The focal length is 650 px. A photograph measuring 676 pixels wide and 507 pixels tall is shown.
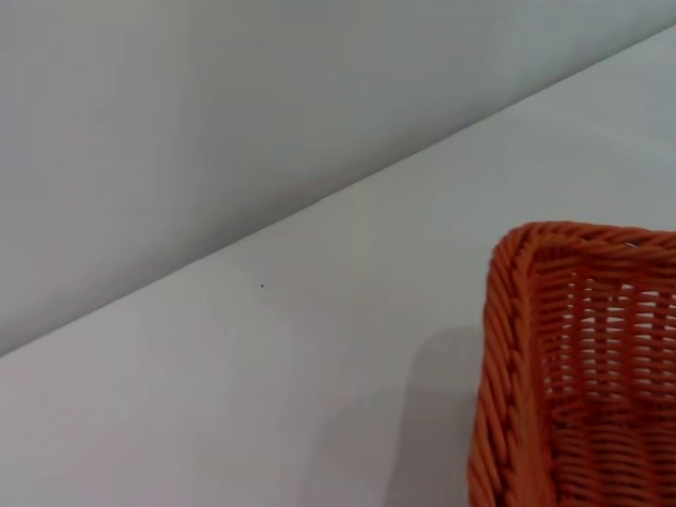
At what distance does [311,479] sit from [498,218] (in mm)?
233

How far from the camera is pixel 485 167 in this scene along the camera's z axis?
1.663 feet

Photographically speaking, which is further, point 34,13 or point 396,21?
point 396,21

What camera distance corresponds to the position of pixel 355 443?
1.072 feet

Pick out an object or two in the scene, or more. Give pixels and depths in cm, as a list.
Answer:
- orange basket (572, 360): 32.8 cm

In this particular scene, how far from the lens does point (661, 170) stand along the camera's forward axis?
496 mm

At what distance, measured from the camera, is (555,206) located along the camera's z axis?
0.466 meters

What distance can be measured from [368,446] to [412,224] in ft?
0.590

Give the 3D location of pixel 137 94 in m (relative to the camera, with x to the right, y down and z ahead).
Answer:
(-0.109, -0.086, 0.355)

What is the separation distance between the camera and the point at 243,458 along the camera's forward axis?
1.060ft

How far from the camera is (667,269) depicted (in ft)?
0.989

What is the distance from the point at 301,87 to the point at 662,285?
24.4 cm

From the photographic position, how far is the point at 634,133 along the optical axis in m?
0.539

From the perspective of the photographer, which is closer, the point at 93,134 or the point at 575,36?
the point at 93,134

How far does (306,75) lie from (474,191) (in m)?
0.152

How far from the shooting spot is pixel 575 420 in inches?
12.97

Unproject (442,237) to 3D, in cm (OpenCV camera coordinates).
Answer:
(7.1, -1.1, 44.4)
